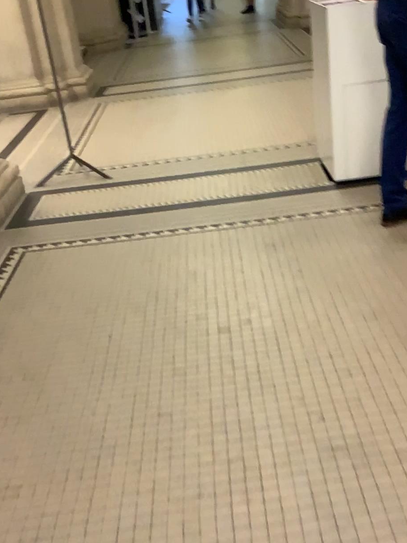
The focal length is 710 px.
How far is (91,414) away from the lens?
2.41 m

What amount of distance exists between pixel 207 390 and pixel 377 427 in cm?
60

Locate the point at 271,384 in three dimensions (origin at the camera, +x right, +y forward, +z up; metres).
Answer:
(0.23, 2.45, -0.39)

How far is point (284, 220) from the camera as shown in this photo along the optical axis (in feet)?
12.6

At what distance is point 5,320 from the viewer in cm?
312

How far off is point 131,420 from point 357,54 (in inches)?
98.6

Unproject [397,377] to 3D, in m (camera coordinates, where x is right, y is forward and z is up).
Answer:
(0.65, 2.38, -0.36)

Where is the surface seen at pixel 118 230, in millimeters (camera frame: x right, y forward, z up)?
(-474, 3970, 226)

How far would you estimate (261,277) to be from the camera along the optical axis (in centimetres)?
323

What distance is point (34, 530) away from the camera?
76.3 inches

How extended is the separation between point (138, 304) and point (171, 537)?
1397 mm

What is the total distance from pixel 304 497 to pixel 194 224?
2219 millimetres

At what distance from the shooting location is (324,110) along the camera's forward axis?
4145 mm

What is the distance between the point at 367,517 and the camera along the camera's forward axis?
72.2 inches

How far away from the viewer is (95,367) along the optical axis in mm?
2678

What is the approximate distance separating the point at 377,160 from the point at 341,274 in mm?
1108

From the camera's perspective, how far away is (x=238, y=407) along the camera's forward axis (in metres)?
2.35
